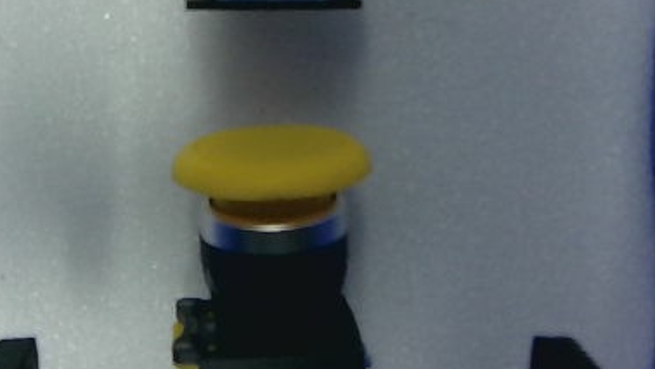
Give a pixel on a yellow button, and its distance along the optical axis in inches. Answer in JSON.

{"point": [271, 167], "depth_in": 6.2}

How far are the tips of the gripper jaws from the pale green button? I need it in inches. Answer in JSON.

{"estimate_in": null}

